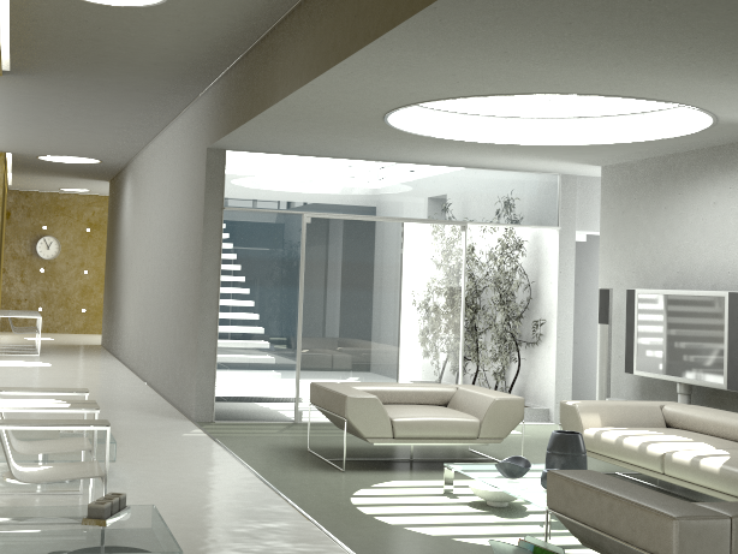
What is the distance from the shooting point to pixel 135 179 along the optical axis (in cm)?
1665

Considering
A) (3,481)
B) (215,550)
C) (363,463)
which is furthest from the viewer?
(363,463)

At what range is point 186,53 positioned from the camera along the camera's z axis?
349 inches

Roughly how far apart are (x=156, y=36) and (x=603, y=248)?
5.04m

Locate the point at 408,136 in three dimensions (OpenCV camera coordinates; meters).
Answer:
(0.34, -1.22, 9.20)

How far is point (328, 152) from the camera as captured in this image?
412 inches

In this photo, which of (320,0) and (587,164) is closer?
(320,0)

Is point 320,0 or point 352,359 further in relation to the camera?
point 352,359

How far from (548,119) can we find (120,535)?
19.9 ft

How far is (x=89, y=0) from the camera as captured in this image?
23.6ft

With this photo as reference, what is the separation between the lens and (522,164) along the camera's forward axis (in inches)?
431

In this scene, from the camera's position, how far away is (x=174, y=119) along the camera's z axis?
12548 mm

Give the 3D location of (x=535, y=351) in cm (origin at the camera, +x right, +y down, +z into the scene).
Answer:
(185, 83, 1214)

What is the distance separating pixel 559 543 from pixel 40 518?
292 cm

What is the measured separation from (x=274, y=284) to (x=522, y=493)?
15.5 ft

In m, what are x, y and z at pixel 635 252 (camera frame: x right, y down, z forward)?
(2.52, -0.24, 10.31)

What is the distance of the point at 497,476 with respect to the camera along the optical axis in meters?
7.05

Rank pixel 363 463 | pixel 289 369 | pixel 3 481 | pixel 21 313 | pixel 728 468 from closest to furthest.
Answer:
pixel 728 468 → pixel 3 481 → pixel 363 463 → pixel 289 369 → pixel 21 313

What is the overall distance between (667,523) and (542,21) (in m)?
2.38

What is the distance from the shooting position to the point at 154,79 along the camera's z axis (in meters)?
10.1

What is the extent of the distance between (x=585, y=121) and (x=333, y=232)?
2853mm

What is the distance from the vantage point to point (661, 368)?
31.1ft

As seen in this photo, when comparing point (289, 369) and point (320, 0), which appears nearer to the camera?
point (320, 0)
